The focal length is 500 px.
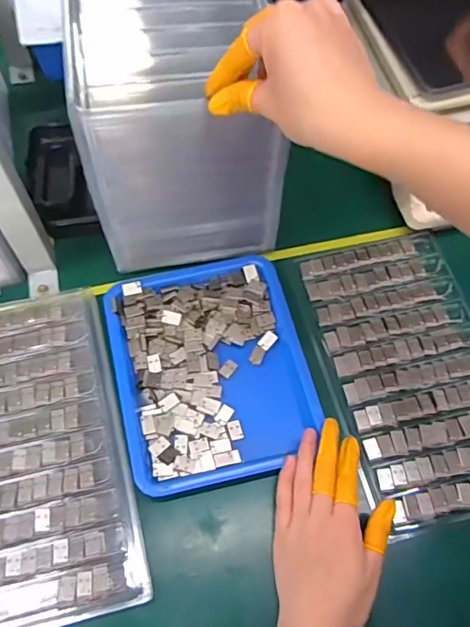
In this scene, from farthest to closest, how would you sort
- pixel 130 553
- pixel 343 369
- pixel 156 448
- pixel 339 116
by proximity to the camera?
1. pixel 343 369
2. pixel 156 448
3. pixel 130 553
4. pixel 339 116

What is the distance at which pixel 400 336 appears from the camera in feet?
1.631

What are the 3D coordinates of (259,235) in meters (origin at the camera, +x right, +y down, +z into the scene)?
(0.025, -0.077, 0.538)

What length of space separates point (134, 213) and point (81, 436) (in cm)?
20.9

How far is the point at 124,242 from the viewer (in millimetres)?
499

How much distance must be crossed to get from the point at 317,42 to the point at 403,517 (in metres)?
0.355

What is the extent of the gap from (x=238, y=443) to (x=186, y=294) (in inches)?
6.21

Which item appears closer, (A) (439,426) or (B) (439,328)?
(A) (439,426)

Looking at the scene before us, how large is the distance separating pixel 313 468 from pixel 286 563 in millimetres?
79

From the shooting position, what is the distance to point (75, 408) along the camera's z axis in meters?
0.437

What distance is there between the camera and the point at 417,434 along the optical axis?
0.447 m

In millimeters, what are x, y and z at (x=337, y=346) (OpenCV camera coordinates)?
(100, 35, 494)

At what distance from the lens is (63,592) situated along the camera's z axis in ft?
1.181

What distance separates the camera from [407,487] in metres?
0.424

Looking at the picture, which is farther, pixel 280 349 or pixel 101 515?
pixel 280 349

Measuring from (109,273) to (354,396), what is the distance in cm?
28.7

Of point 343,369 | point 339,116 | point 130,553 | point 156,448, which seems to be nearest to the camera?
point 339,116

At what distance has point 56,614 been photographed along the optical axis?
0.357m

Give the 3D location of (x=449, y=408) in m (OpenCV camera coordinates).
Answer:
(0.197, 0.090, 0.460)

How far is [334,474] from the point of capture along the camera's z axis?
1.308 feet

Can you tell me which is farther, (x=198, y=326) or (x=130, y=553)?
(x=198, y=326)

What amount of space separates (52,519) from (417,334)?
0.377 m

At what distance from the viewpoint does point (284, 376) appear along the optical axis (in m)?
0.478
